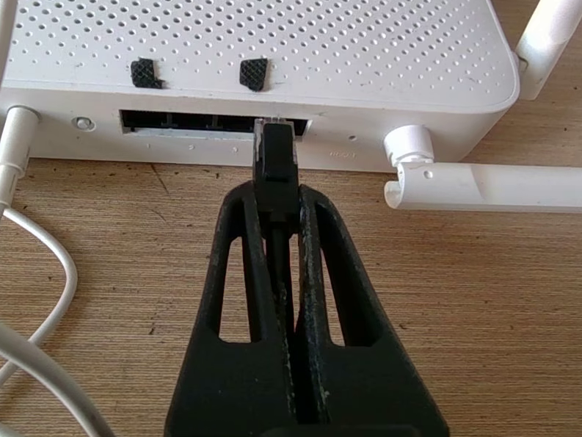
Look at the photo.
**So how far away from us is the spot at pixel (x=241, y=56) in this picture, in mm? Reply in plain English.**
That's 138 mm.

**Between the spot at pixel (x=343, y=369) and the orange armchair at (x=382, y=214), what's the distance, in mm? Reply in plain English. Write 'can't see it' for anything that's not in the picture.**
can't see it

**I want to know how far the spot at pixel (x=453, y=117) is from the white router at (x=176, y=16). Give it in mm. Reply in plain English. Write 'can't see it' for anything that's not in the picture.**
roughly 88 mm

